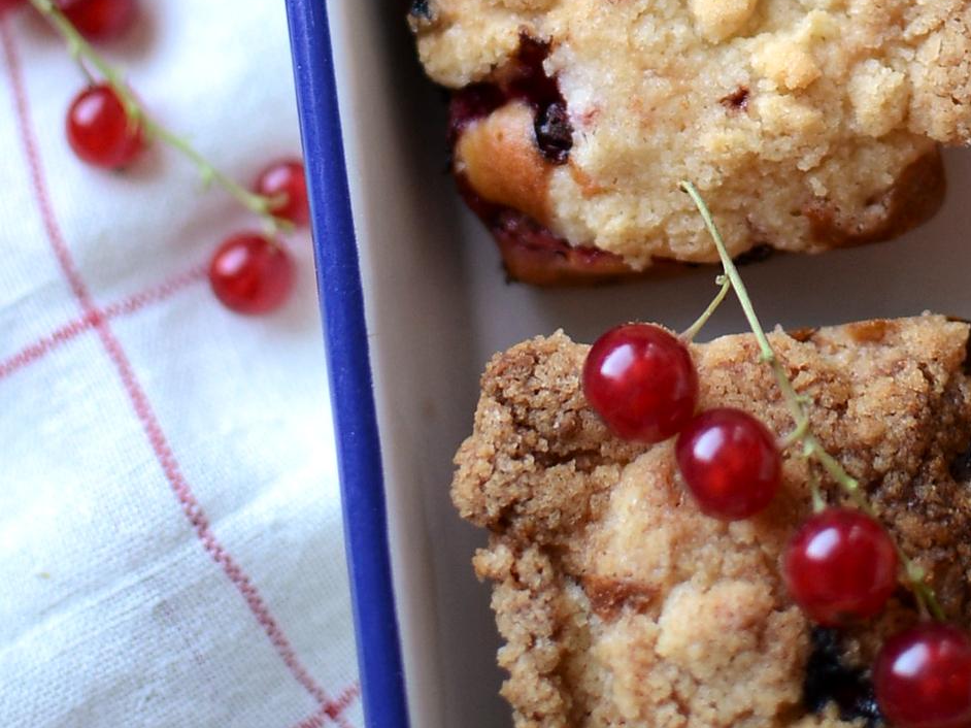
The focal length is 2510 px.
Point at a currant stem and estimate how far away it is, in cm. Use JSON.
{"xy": [802, 409], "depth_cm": 18.5}
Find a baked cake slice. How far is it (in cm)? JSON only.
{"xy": [716, 620], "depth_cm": 19.0}
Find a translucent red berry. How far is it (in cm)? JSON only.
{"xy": [640, 382], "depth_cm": 18.9}
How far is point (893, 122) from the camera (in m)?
0.201
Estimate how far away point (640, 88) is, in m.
0.201
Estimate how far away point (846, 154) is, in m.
0.204
